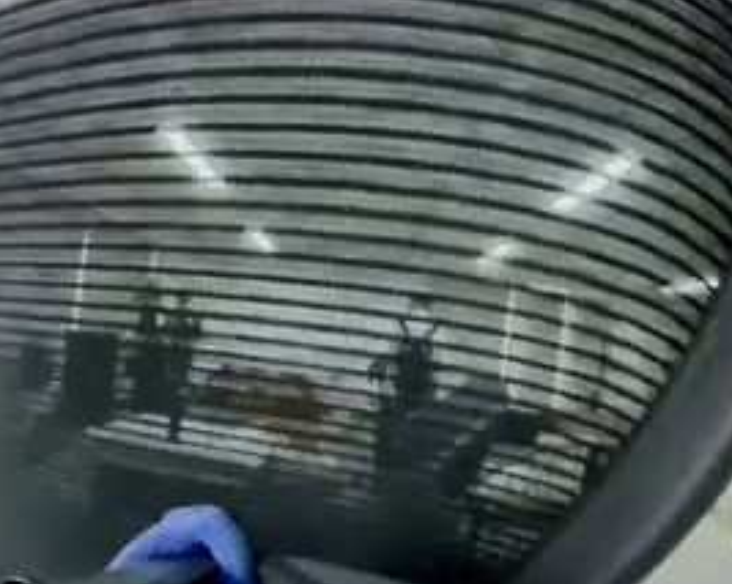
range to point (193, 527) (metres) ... 0.091
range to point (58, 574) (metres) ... 0.110
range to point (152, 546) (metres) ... 0.089
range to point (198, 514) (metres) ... 0.093
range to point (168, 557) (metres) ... 0.086
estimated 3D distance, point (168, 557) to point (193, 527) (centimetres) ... 1.1
